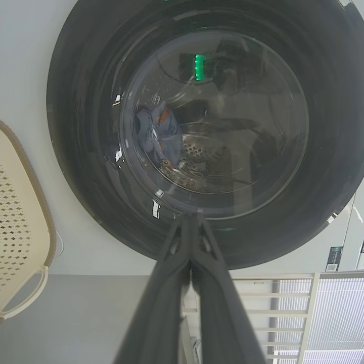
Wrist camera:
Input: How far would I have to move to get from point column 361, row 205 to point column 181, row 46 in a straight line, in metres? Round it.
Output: 0.41 m
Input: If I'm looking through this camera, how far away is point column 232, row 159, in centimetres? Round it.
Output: 43 cm
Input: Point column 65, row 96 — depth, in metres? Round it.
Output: 0.37 m
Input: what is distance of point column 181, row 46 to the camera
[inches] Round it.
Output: 15 in
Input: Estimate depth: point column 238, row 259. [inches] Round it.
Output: 17 in
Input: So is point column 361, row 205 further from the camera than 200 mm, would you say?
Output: Yes
